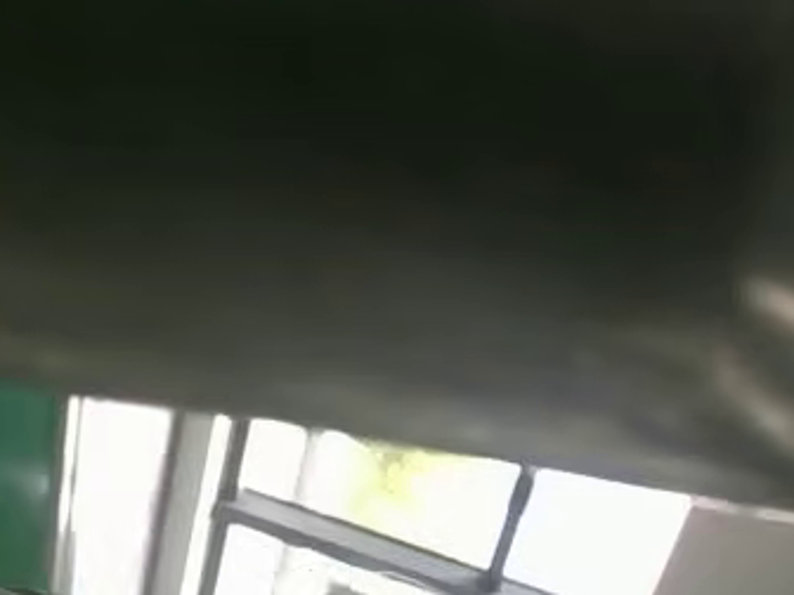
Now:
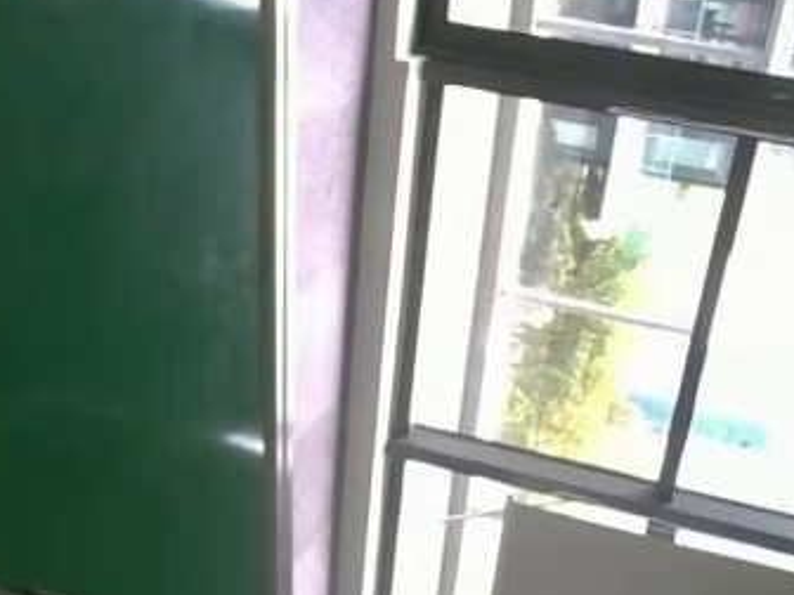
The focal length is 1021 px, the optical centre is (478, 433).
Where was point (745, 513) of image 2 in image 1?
out of view
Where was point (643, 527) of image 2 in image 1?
out of view
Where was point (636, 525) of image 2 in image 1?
out of view
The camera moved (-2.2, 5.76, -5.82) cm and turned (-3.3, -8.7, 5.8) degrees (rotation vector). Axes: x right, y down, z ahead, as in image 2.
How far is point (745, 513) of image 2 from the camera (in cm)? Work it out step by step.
In image 1: out of view, so can't triangulate
Depth by eye: about 295.1 cm
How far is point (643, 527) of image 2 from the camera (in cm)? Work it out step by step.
In image 1: out of view, so can't triangulate
Depth by eye: about 298.7 cm
